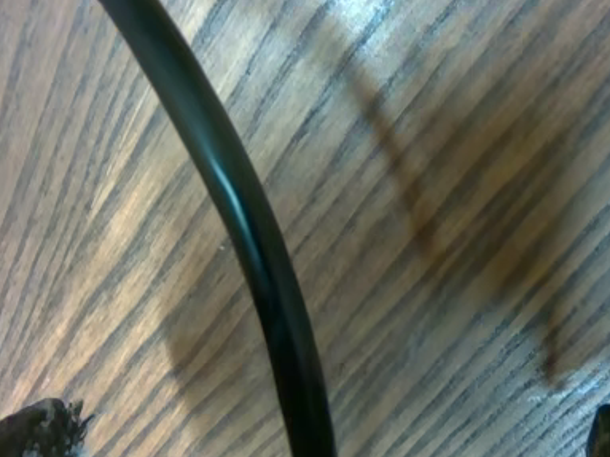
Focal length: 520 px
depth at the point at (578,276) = 100 millimetres
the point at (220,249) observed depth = 121 millimetres
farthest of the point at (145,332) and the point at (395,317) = the point at (145,332)
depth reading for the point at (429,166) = 102 millimetres
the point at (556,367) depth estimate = 106 millimetres
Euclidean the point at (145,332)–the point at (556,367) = 98 millimetres
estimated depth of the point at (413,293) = 110 millimetres
